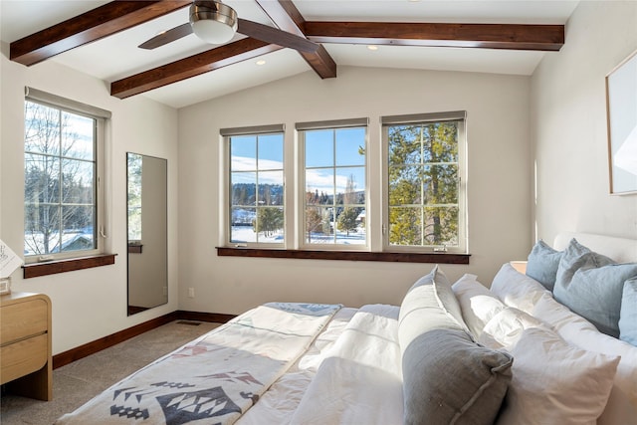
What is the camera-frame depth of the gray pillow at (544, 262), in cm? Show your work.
Opposite edges: (539, 239), (551, 291)
Physical size across the view ≈ 27.7 cm
Size in pixels = √((551 − 539)² + (291 − 239)²) = 53 px
Focal length ≈ 370 px
Distance from the camera = focal length × physical size ÷ size in pixels = 370 × 27.7 ÷ 53 = 193.4 cm
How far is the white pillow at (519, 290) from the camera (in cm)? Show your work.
Opposite edges: (497, 272), (536, 303)
Physical size across the view ≈ 24.5 cm
Size in pixels = √((536 − 497)² + (303 − 272)²) = 50 px
Distance from the camera = focal length × physical size ÷ size in pixels = 370 × 24.5 ÷ 50 = 181.3 cm
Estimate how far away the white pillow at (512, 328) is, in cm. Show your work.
Opposite edges: (481, 344), (530, 316)
Physical size across the view ≈ 20.3 cm
Size in pixels = √((530 − 481)² + (344 − 316)²) = 56 px
Distance from the camera = focal length × physical size ÷ size in pixels = 370 × 20.3 ÷ 56 = 134.1 cm
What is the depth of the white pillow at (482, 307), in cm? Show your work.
Opposite edges: (452, 284), (489, 321)
Physical size across the view ≈ 23.7 cm
Size in pixels = √((489 − 452)² + (321 − 284)²) = 52 px
Distance from the camera = focal length × physical size ÷ size in pixels = 370 × 23.7 ÷ 52 = 168.6 cm
